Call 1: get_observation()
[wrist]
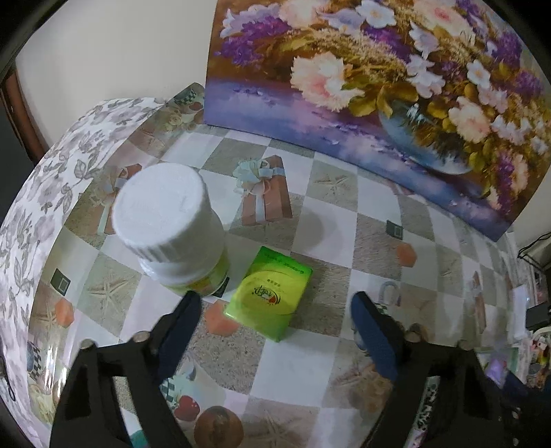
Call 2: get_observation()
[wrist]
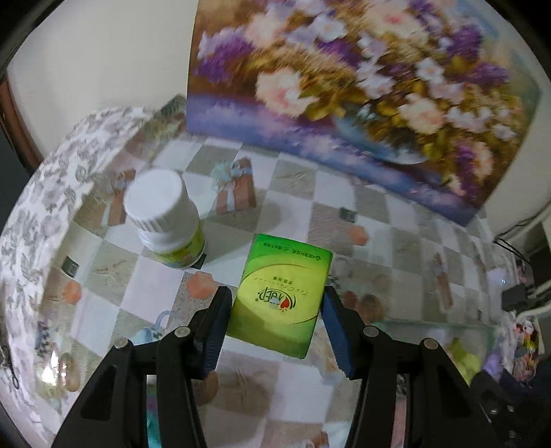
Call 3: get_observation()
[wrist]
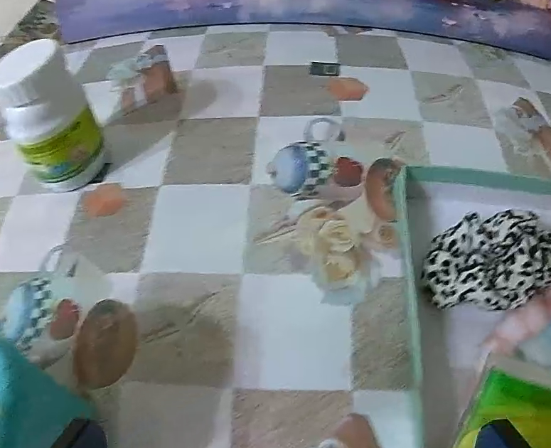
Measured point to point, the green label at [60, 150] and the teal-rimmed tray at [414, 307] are 9 inches apart.
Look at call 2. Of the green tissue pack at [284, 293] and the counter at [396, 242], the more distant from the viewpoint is the counter.
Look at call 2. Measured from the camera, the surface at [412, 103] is 9 inches away.
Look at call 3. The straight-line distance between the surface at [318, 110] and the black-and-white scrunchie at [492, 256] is 7 inches.
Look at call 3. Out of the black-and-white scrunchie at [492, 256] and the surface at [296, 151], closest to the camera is the black-and-white scrunchie at [492, 256].
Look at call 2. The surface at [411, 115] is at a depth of 9 inches.
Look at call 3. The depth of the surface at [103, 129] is 13 inches.
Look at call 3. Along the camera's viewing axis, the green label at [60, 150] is 10 inches out.
